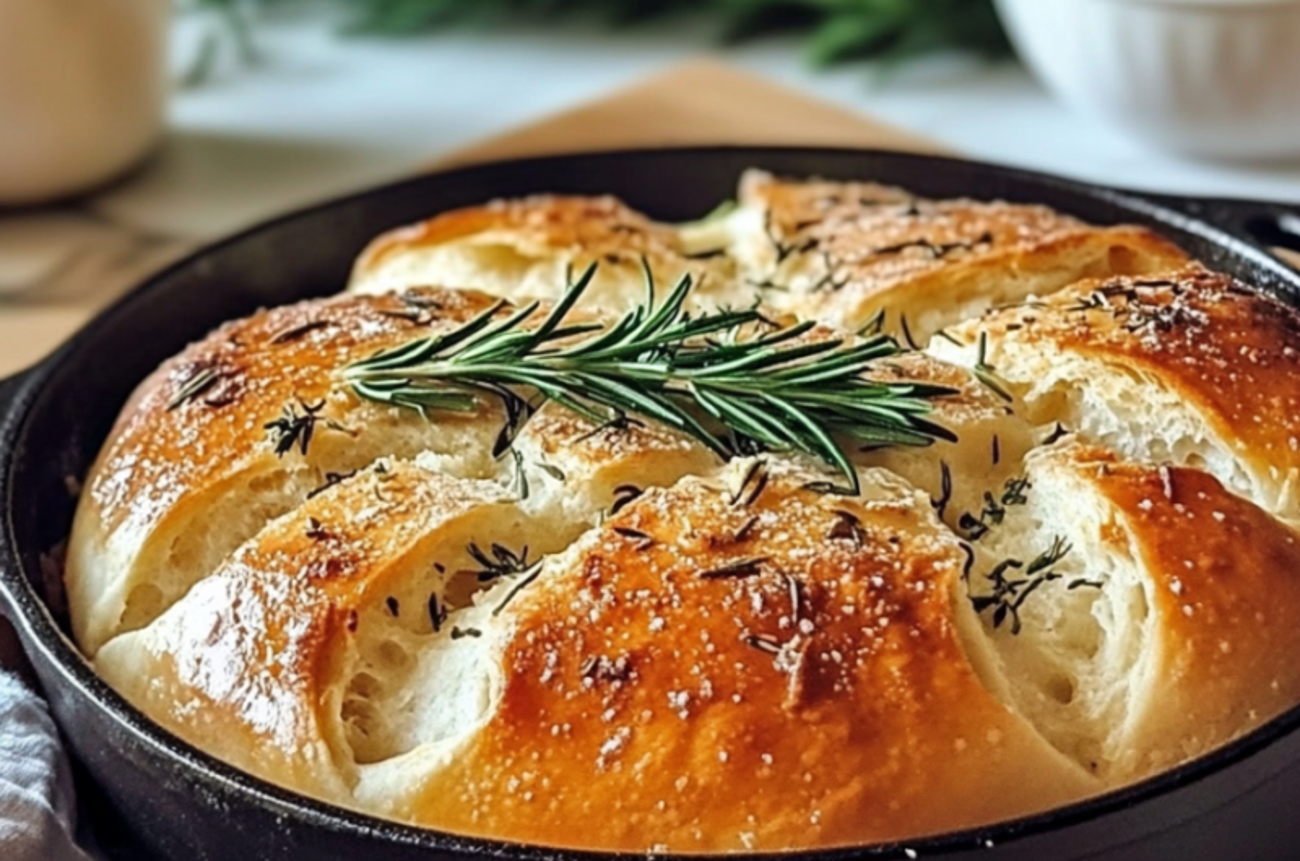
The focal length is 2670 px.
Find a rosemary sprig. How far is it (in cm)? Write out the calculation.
Pixel: (663, 377)
Opposite edges: (346, 367), (951, 392)
Size in pixels = sqrt((951 - 346)**2 + (392 - 367)**2) = 606 px
True size ~ 11.0 cm
Distance from the camera = focal length * true size / size in pixels = 2670 * 11.0 / 606 = 48.5 cm
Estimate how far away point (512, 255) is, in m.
0.567
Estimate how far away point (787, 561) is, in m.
0.450
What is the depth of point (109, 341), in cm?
57.0
